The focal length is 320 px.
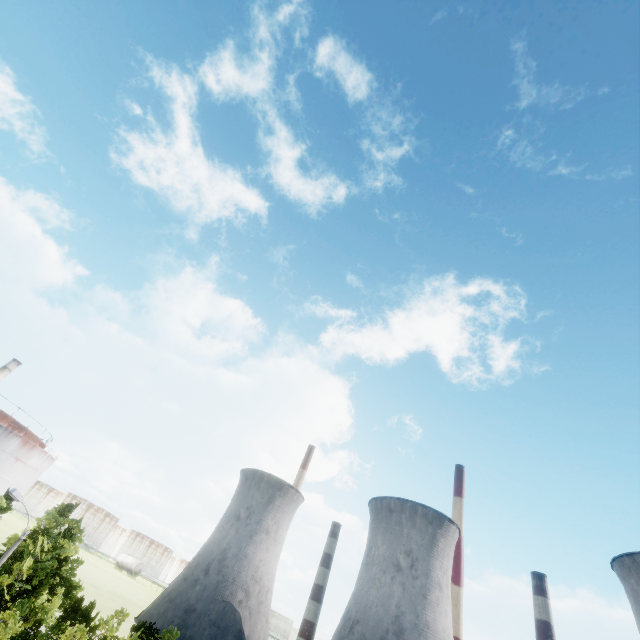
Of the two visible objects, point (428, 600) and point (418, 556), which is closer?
point (428, 600)

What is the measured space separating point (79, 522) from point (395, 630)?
232ft

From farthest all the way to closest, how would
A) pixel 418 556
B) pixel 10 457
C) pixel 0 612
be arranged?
pixel 418 556 > pixel 10 457 > pixel 0 612

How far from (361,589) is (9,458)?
75859 mm

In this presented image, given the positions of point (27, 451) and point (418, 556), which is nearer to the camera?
point (27, 451)

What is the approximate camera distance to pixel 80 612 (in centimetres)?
1777

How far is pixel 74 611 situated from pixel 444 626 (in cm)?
8041

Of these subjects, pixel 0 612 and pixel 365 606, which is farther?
pixel 365 606

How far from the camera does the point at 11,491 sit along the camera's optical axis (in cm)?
1828

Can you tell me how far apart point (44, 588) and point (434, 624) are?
7704 centimetres

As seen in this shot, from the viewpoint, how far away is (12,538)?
2161 centimetres

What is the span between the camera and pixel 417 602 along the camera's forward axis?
68.8 m

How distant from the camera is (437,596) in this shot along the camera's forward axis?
71.0 metres

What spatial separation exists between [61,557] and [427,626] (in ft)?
248

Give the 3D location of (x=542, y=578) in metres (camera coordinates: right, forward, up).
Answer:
(49.15, 70.69, -57.10)

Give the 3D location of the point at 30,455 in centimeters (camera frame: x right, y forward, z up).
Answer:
(-4874, 5388, -2281)

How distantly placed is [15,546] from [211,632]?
3336 inches

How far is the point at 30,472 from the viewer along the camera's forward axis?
178ft

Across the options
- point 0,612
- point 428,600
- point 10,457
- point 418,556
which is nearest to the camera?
point 0,612

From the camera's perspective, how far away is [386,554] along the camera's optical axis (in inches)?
3027

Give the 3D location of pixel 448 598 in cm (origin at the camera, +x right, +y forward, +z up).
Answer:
(2939, 7319, -6370)

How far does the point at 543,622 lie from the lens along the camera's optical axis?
65.6 metres

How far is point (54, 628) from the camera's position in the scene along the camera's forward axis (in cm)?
1723
